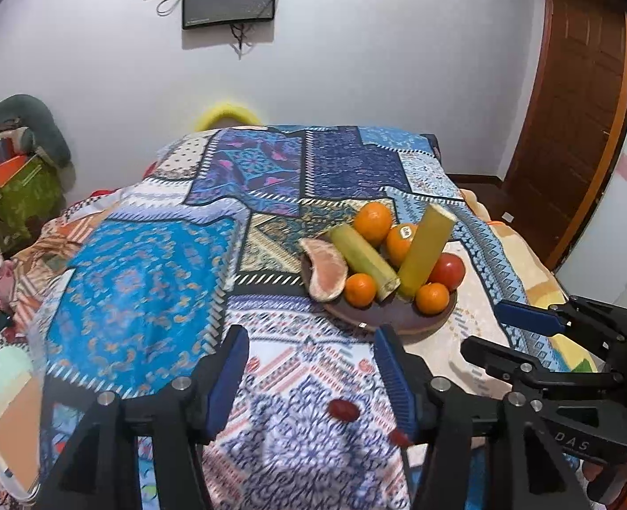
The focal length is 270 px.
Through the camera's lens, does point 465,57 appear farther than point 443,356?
Yes

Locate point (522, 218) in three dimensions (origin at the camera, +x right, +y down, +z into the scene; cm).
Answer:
(162.1, -29.3, 164.5)

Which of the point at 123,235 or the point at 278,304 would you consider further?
the point at 123,235

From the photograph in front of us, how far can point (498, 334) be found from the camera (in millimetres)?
272

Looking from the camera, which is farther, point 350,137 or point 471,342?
point 350,137

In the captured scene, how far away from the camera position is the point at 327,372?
23.6 centimetres

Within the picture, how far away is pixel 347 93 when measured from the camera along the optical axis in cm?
121.9

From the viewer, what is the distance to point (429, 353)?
25.3 centimetres

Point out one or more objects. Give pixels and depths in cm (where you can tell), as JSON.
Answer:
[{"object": "brown wooden plate", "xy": [378, 315], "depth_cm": 27.9}, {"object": "pomelo wedge", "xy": [325, 269], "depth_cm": 28.6}, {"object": "red tomato", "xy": [447, 271], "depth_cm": 28.5}, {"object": "wooden door", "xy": [578, 121]}, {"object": "small red date", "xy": [343, 410], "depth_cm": 19.7}]

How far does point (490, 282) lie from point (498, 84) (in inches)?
73.42

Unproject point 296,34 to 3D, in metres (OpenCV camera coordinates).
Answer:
(-0.076, -1.006, 0.948)

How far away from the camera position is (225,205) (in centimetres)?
37.2

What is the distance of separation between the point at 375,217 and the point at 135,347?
12.34 inches

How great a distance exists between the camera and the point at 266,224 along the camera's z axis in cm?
39.5

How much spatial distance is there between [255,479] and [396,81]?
160.7 centimetres

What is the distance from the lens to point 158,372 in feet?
0.665

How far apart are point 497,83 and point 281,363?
6.919 feet

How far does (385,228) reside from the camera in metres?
0.338
